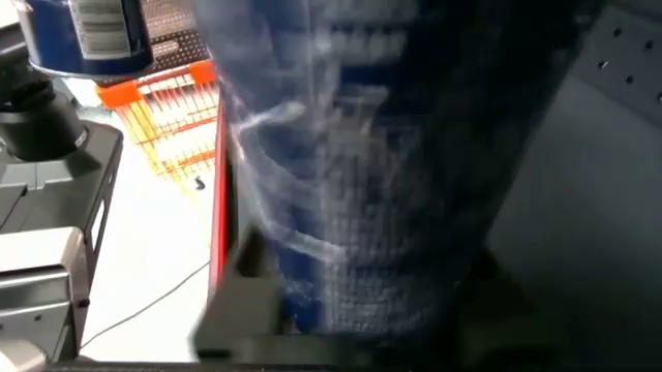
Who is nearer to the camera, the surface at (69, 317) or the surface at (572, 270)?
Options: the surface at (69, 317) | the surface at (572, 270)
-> the surface at (572, 270)
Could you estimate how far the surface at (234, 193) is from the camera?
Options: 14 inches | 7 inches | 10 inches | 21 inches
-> 10 inches
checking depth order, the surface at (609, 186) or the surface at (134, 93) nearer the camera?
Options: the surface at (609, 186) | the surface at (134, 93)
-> the surface at (609, 186)
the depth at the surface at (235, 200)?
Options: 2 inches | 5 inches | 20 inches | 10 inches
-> 10 inches
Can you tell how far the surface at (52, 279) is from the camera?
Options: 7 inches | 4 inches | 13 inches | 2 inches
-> 13 inches
